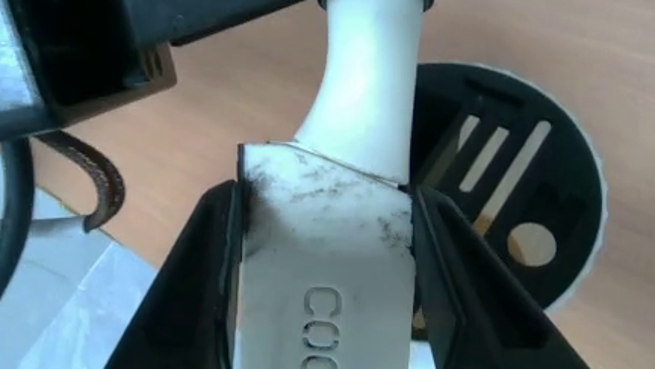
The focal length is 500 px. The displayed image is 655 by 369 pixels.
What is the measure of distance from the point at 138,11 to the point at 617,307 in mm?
388

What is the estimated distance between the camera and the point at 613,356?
0.357 meters

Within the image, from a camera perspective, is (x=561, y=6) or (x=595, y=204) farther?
(x=561, y=6)

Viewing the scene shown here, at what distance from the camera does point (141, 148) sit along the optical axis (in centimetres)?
53.7

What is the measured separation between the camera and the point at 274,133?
19.91 inches

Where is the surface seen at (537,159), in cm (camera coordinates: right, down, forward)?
(10.1, -1.2, 24.8)

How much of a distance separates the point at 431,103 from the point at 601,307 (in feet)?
0.733

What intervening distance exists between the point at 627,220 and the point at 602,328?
90 millimetres

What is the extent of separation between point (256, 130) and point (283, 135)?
0.103 feet

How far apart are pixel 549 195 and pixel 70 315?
1516mm

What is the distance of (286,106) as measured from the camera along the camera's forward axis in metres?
0.517

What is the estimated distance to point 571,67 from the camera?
18.38 inches

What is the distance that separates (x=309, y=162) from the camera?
0.136 metres

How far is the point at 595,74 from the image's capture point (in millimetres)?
458

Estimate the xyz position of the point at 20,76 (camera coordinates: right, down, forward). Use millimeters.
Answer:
(-61, -22, 94)

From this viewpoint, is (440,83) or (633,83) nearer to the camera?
(440,83)

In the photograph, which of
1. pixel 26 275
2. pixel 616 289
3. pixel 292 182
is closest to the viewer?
pixel 292 182

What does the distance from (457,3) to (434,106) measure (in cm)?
30.4

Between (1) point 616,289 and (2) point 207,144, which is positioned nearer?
(1) point 616,289

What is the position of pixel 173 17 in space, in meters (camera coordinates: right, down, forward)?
(-0.034, -0.037, 0.109)

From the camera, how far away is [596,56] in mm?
466

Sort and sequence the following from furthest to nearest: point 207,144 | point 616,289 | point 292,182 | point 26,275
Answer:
1. point 26,275
2. point 207,144
3. point 616,289
4. point 292,182

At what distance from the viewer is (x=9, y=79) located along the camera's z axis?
94mm
